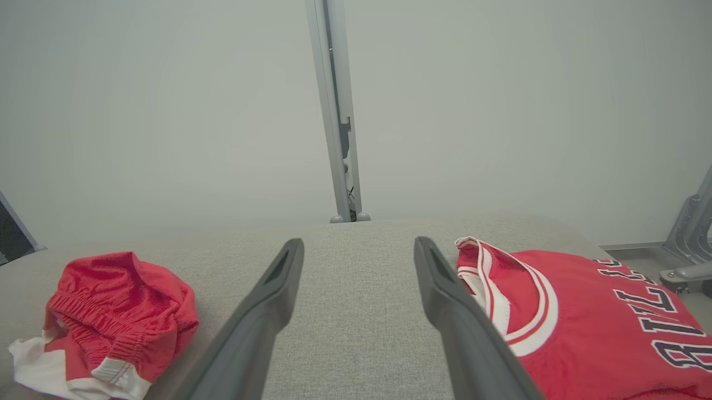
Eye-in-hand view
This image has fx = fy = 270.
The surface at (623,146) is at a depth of 66 centimeters.
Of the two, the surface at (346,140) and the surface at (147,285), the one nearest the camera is the surface at (147,285).
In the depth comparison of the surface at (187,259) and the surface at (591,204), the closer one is the surface at (187,259).
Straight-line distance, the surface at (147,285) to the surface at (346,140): 54 centimeters.
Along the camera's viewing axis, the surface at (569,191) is 72 centimeters out.
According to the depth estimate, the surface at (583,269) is 27 centimeters from the camera.
